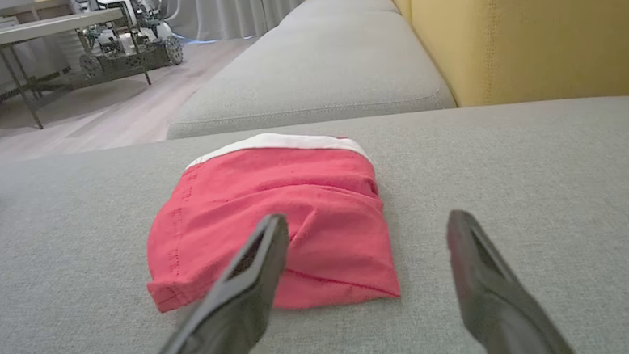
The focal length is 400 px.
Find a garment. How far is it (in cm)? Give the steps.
Pixel: (300, 176)
Endpoints: (153, 224), (383, 218)
Size in the image = sqrt((383 - 153)^2 + (224 - 218)^2) = 230 px
True size: about 15.7 cm
Distance = focal length * true size / size in the image = 400 * 15.7 / 230 = 27.3 cm
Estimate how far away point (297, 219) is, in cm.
24.6
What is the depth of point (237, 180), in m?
0.298
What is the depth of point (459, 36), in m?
0.720
